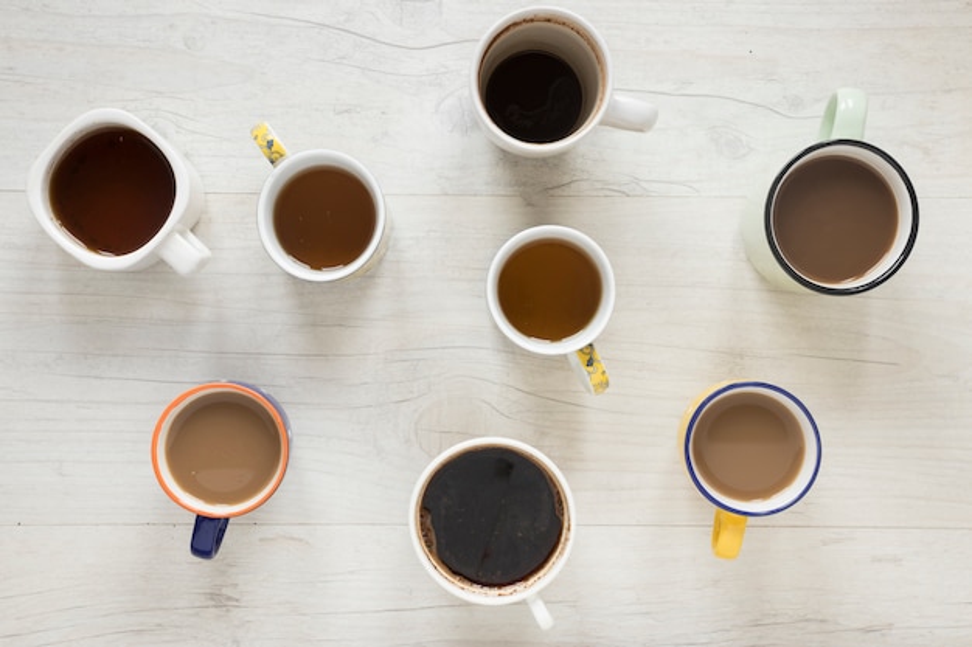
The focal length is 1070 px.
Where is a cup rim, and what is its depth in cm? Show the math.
Location: (489, 591)
Edge pixels: (468, 439), (519, 601)
Apparent span = √((519 − 468)² + (601 − 439)²) = 170 px
Actual span ≈ 9.7 cm
Depth = focal length × actual span / apparent span = 1070 × 9.7 / 170 = 61.1 cm
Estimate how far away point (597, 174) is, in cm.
65.5
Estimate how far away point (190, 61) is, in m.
0.648
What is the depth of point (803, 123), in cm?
65.6
